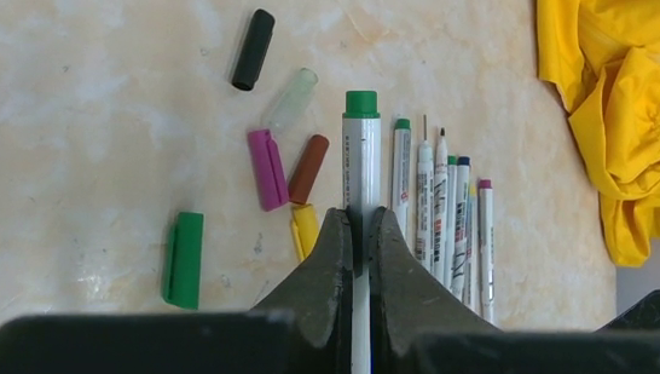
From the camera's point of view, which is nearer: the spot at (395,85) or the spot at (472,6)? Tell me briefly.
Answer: The spot at (395,85) is nearer the lens.
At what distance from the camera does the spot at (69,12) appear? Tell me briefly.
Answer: About 20.7 centimeters from the camera.
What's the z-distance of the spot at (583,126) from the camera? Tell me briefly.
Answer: Approximately 57.0 centimeters.
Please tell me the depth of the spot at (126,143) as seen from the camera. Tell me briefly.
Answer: 22.2 centimeters.
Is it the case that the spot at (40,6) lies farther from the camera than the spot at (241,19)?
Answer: no
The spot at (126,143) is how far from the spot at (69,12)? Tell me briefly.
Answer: roughly 5.6 centimeters
